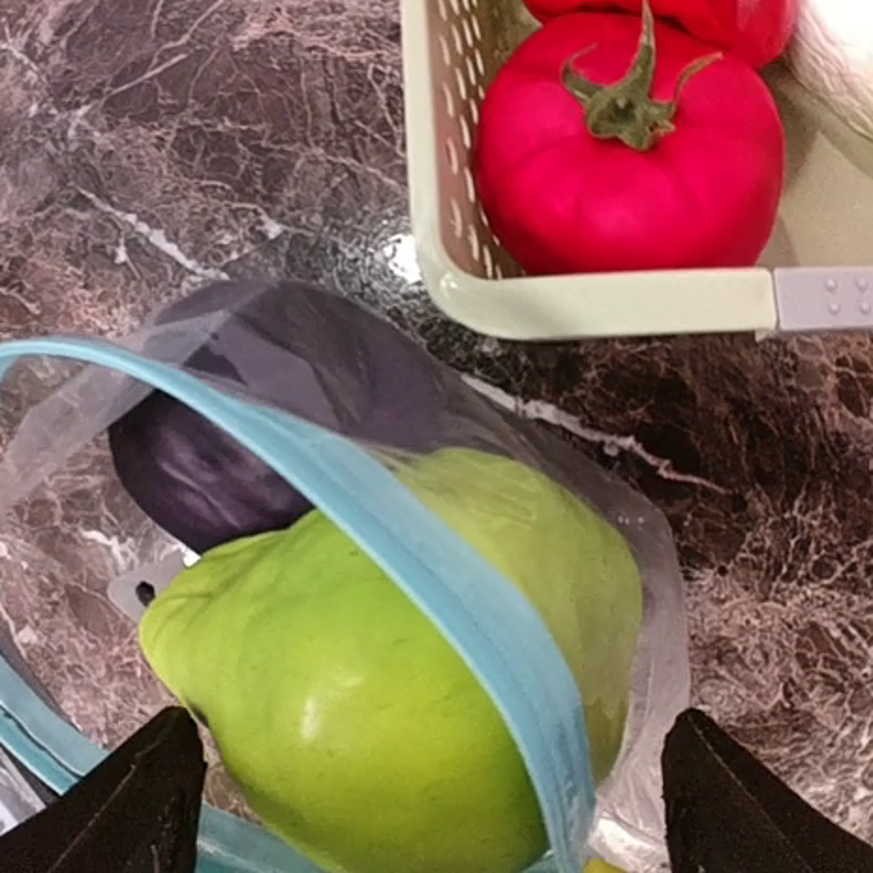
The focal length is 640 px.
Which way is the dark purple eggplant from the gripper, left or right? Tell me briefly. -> Should be left.
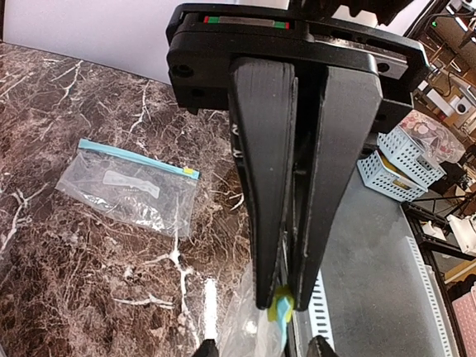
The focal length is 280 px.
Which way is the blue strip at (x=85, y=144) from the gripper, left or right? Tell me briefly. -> Should be left.
